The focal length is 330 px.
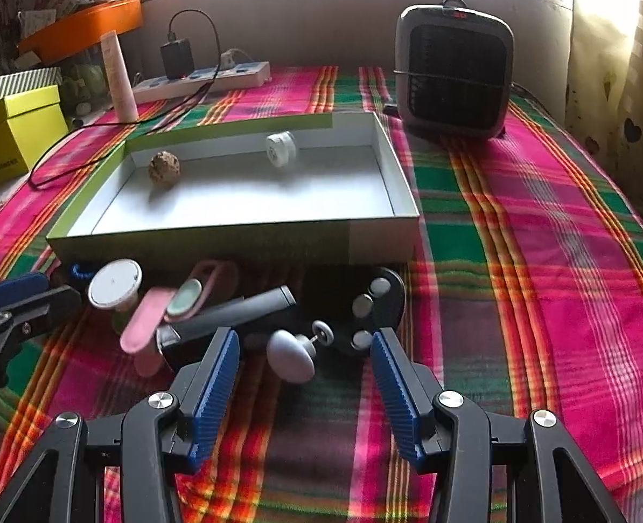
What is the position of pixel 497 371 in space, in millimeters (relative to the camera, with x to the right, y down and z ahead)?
(89, 55, 143)

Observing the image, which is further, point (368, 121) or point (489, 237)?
point (368, 121)

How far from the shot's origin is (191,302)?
6.00 inches

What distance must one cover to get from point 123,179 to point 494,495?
359 millimetres

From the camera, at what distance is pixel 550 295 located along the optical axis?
0.559 feet

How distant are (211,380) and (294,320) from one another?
0.065 m

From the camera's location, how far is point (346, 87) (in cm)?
42.6

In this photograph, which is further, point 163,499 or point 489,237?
point 489,237

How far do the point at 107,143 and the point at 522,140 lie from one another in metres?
0.520

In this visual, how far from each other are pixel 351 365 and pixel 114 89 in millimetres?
470

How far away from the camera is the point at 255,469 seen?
0.386ft

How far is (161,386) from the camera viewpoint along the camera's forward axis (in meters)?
0.143

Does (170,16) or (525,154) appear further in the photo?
(170,16)

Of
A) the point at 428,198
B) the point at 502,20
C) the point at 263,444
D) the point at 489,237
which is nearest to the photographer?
the point at 263,444

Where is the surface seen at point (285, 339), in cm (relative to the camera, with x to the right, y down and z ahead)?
(-1.5, 3.3, 13.5)

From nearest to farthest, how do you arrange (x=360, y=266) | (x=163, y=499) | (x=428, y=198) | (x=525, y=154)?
(x=163, y=499), (x=360, y=266), (x=428, y=198), (x=525, y=154)

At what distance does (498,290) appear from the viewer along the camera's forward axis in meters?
0.176

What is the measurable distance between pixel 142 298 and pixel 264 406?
3.32 inches

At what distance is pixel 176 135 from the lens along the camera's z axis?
27.3 centimetres

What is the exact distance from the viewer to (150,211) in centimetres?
23.8

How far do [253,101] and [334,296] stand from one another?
1.093 feet

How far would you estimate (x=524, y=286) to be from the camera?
176mm

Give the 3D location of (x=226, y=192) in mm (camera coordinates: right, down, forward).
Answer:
(-74, -54, 249)
